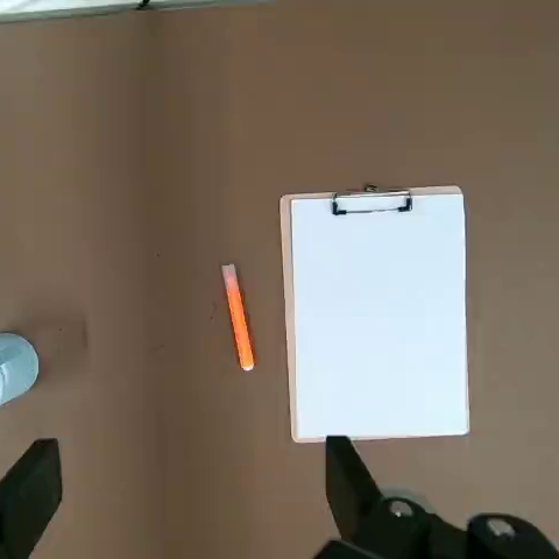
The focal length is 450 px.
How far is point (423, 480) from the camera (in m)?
0.564
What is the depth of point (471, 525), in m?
0.093
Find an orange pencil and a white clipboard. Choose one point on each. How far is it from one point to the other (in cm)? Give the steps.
Orange pencil: pixel (238, 332), depth: about 55.7 cm
White clipboard: pixel (377, 316), depth: about 56.0 cm
Offset in the image plane: about 17.5 cm
Depth offset = 56.0 - 55.7 = 0.3 cm
Distance = sqrt(offset in the image plane^2 + depth offset^2) = sqrt(17.5^2 + 0.3^2) = 17.5 cm
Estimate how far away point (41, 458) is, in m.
0.125
